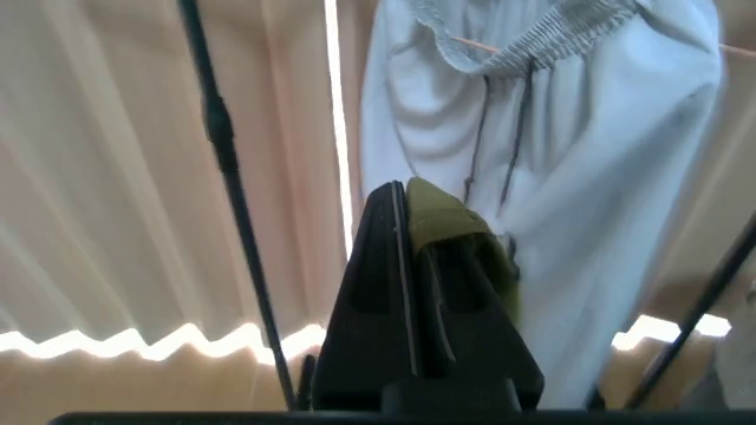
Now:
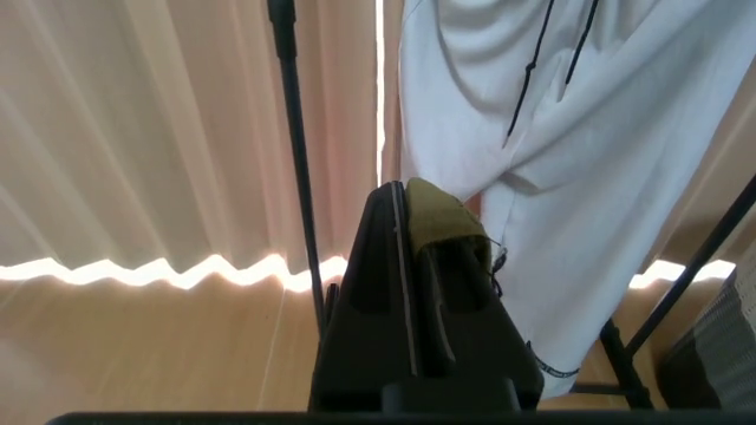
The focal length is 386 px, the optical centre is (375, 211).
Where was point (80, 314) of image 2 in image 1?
[42, 394]
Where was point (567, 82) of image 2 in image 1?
[512, 197]
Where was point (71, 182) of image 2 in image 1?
[35, 259]
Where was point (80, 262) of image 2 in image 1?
[47, 335]
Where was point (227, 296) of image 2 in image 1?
[200, 368]
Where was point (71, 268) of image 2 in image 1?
[37, 341]
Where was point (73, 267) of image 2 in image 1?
[40, 340]
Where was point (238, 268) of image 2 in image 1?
[210, 340]
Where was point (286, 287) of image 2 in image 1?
[260, 360]
